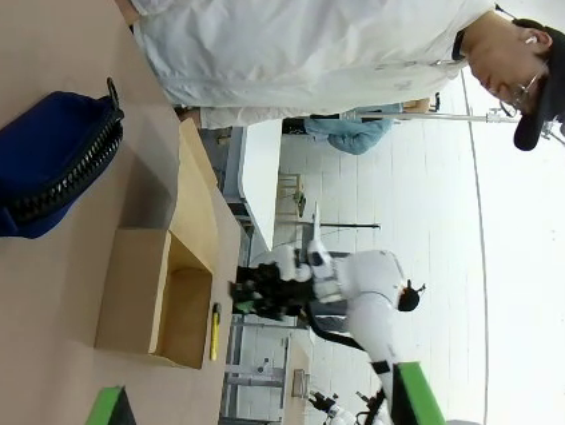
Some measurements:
Question: Please tell me whether the point at (436, 306) or the point at (346, 274) is farther from the camera.
Answer: The point at (436, 306) is further.

Question: Please compare the point at (468, 245) and the point at (337, 297) and say which is nearer to the camera.
Answer: Pretty sure it's the point at (337, 297).

Question: nearer the camera? the point at (136, 90) or the point at (476, 194)
Answer: That would be the point at (136, 90).

Question: I want to know how far the point at (265, 342) is from the camera. Give it in m. Roughly is fine.
Answer: That's 4.3 m.

Question: Q: distance between the point at (337, 297) and the point at (468, 245) in m? Roughly is fine.
Answer: I get 4.0 m.

